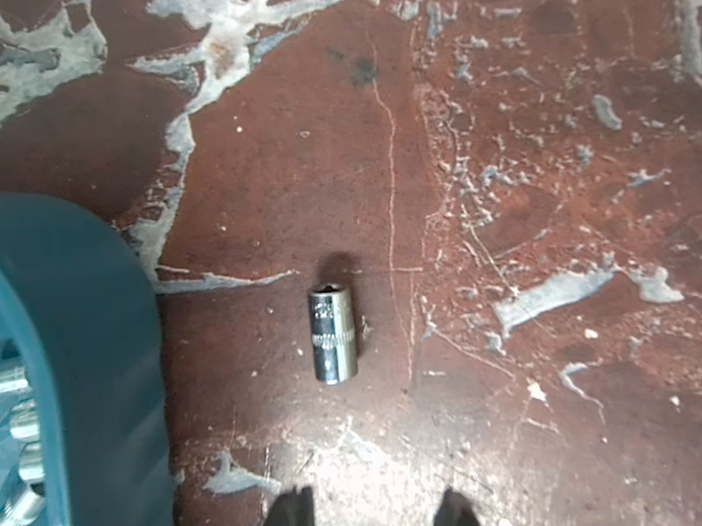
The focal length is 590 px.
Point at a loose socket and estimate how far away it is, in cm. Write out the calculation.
Pixel: (333, 334)
Endpoints: (331, 283), (336, 384)
Apparent span = sqrt((336 - 331)^2 + (384 - 283)^2) = 101 px
Real span ≈ 2.7 cm
Distance = focal length * real span / apparent span = 590 * 2.7 / 101 = 15.8 cm
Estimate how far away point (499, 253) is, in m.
0.170
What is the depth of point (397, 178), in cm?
17.3
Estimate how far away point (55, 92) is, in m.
0.190
